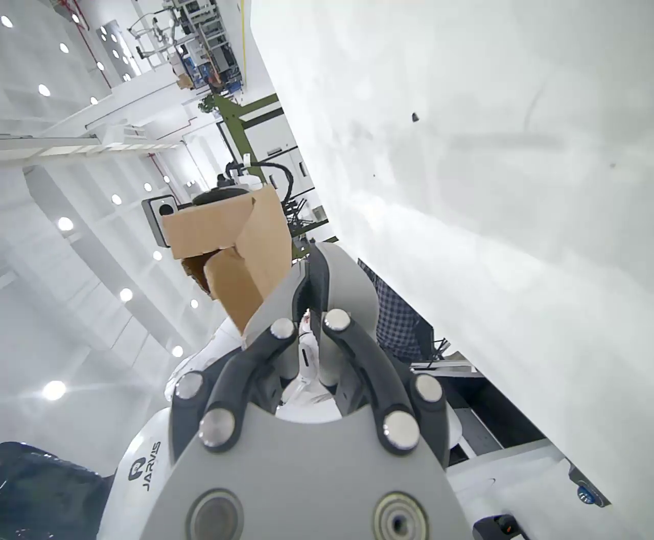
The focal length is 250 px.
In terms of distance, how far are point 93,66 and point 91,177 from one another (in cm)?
251.6

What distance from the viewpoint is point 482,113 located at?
13.8 cm

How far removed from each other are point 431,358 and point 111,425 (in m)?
4.811

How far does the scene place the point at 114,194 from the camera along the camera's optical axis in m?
4.719

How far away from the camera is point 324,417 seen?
44.1cm

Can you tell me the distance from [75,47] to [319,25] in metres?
7.490

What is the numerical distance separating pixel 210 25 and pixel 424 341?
4.479m

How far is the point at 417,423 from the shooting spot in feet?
0.198

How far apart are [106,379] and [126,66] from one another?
5.944 meters

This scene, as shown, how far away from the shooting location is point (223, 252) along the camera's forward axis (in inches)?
7.74

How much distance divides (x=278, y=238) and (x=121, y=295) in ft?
18.515

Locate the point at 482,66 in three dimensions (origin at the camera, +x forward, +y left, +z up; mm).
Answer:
(124, -88, 105)

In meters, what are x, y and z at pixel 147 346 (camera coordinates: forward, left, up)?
(4.360, 3.222, -1.631)

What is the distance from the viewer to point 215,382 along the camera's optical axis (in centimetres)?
6.9

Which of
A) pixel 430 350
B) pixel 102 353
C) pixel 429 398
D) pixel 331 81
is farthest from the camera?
pixel 102 353

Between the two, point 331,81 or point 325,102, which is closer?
point 331,81

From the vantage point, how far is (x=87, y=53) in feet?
14.444

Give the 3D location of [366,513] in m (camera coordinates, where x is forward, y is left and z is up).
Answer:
(0.043, -0.009, -0.050)

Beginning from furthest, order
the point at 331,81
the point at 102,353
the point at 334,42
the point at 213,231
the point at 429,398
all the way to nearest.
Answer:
the point at 102,353 → the point at 331,81 → the point at 334,42 → the point at 213,231 → the point at 429,398

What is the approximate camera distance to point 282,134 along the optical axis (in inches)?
45.48

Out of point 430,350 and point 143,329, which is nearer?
point 430,350

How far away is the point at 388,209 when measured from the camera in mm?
336
